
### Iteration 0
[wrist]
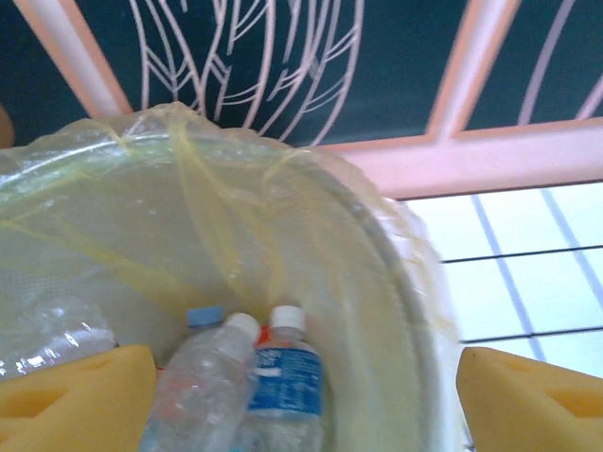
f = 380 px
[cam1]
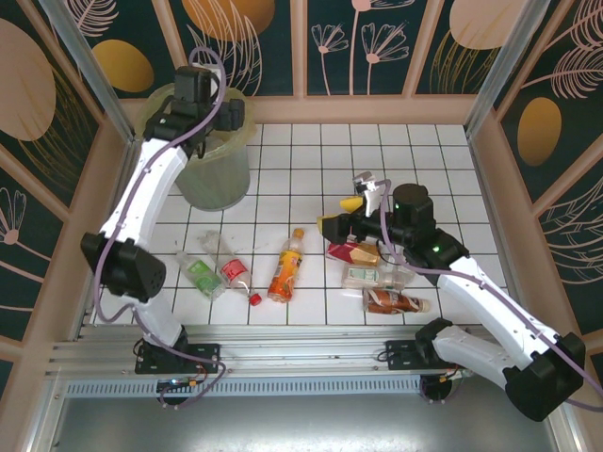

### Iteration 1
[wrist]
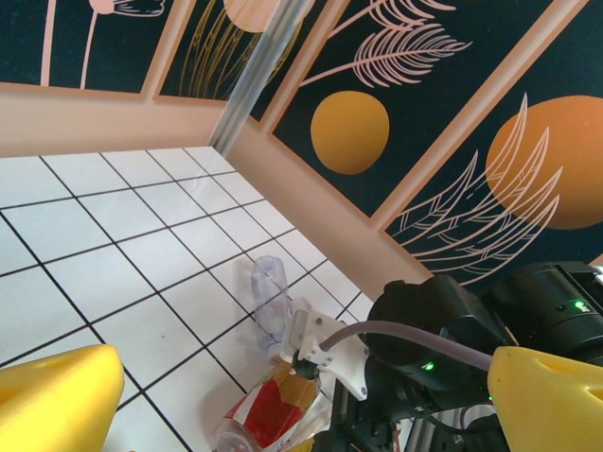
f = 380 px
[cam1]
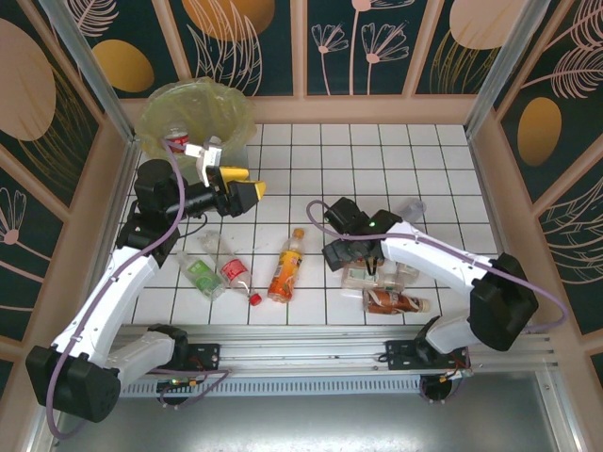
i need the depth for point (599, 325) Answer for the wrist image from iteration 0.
Point (599, 325) sits about 42.1 cm away.
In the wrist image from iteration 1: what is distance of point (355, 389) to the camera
It's roughly 29.9 cm from the lens.
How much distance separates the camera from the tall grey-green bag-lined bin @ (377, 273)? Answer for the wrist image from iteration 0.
The camera is 17.1 cm from the tall grey-green bag-lined bin @ (377, 273).
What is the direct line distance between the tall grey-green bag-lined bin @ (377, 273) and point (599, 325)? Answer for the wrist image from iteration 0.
About 40.3 cm, straight-line.
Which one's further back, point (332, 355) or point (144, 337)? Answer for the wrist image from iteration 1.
Point (144, 337), I'd say.
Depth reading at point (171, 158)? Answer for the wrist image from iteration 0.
It's roughly 21.3 cm from the lens.
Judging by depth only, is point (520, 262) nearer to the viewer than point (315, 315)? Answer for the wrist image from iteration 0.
no
